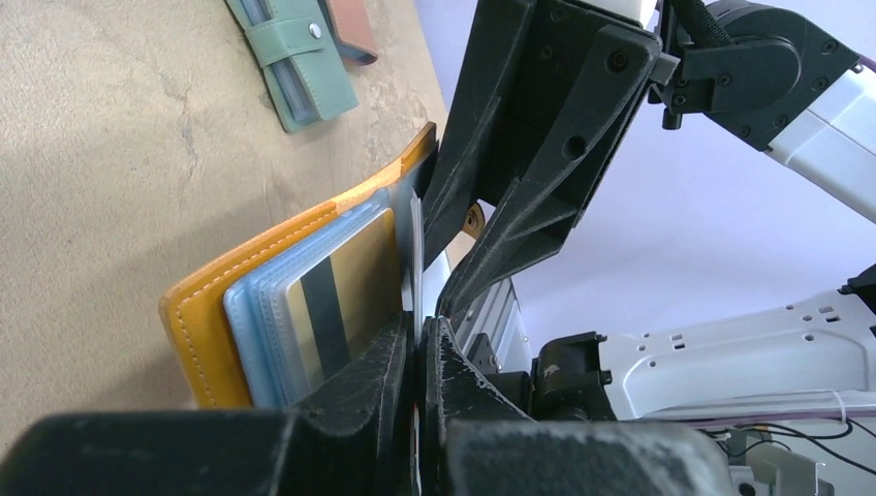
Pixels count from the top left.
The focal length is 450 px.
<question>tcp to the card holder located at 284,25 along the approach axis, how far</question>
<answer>Roughly 19.7 cm ahead of the tips.</answer>
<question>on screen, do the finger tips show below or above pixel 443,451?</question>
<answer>The finger tips appear above pixel 443,451 in the picture.</answer>
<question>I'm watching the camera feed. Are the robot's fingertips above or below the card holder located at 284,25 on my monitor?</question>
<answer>In the shot, the robot's fingertips are below the card holder located at 284,25.</answer>
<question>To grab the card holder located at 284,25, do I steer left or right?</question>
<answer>Going by the photo, left.</answer>
